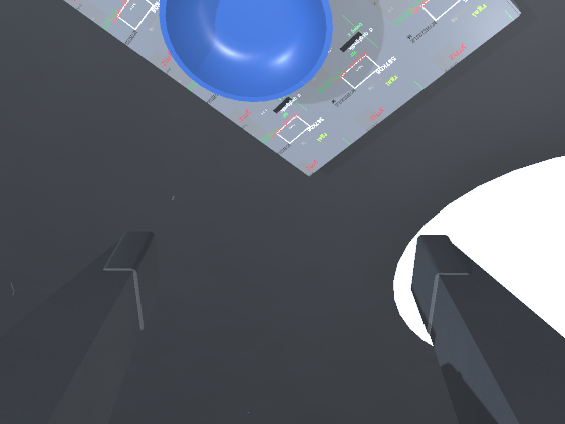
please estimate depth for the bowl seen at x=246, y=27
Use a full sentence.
Along the camera's viewing axis, the bowl seen at x=246, y=27 is 26.9 centimetres out.

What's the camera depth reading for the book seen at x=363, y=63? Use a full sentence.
The book seen at x=363, y=63 appears at a camera distance of 28.3 centimetres.

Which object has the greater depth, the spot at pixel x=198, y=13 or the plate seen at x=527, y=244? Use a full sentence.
Of the spot at pixel x=198, y=13 and the plate seen at x=527, y=244, the one with the larger depth is the plate seen at x=527, y=244.

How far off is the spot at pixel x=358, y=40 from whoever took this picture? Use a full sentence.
The spot at pixel x=358, y=40 appears at a camera distance of 27.4 centimetres.

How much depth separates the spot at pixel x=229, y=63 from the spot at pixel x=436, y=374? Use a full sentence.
The front-to-back separation from the spot at pixel x=229, y=63 back to the spot at pixel x=436, y=374 is 24.5 centimetres.

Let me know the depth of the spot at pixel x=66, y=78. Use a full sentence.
Along the camera's viewing axis, the spot at pixel x=66, y=78 is 31.7 centimetres out.

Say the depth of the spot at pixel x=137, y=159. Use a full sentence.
The spot at pixel x=137, y=159 has a depth from the camera of 35.8 centimetres.

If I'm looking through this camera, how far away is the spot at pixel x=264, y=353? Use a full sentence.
Measured from the camera, the spot at pixel x=264, y=353 is 52.5 centimetres away.

